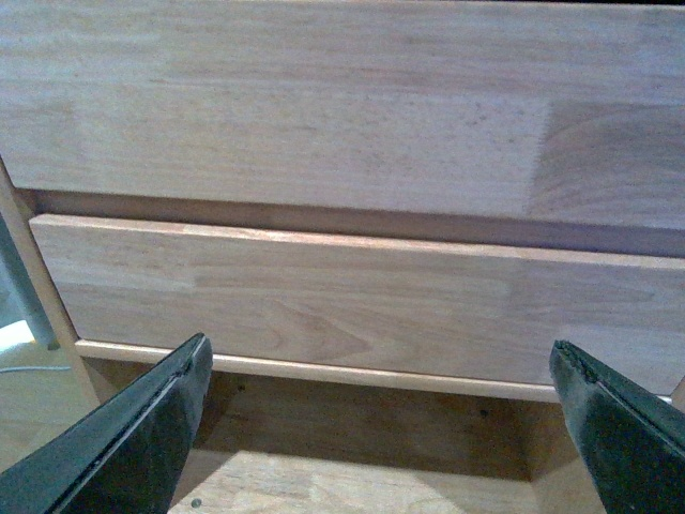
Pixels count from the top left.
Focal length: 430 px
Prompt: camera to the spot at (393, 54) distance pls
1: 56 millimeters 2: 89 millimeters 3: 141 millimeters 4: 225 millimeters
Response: 4: 225 millimeters

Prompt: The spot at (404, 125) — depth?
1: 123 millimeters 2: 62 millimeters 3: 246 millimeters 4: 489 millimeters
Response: 3: 246 millimeters

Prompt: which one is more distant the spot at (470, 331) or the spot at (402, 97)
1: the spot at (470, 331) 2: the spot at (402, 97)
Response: 1: the spot at (470, 331)

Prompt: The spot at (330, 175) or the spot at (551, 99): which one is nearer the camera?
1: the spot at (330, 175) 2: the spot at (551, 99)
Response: 2: the spot at (551, 99)

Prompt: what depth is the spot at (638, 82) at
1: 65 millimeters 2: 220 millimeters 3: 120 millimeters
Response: 2: 220 millimeters

